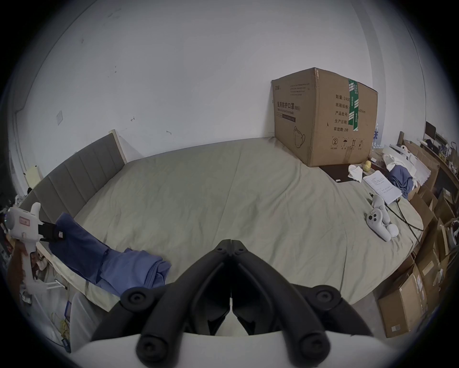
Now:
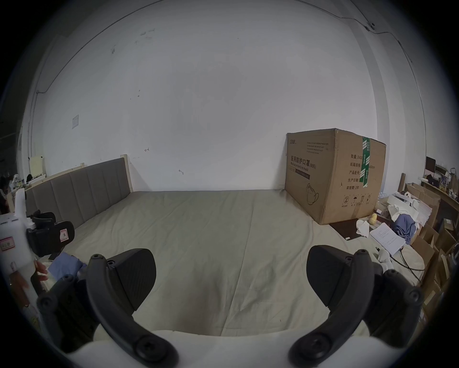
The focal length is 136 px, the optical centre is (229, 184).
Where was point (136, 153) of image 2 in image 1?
[123, 125]
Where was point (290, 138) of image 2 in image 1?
[275, 84]
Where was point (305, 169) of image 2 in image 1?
[291, 112]
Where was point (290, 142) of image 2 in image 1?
[275, 89]
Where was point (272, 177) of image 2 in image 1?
[261, 125]
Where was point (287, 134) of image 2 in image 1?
[272, 81]
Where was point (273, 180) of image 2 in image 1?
[262, 128]
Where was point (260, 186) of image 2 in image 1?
[249, 135]
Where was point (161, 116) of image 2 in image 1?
[140, 84]
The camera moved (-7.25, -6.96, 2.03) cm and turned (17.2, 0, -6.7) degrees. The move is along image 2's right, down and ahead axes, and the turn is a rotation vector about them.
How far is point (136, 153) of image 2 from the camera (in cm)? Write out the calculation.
Same point in image 1: (123, 125)
Lens distortion: too large to triangulate
Depth ≈ 109.3 cm
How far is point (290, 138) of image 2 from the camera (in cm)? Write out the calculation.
Same point in image 1: (275, 84)
Lens distortion: too large to triangulate
Depth ≈ 99.6 cm
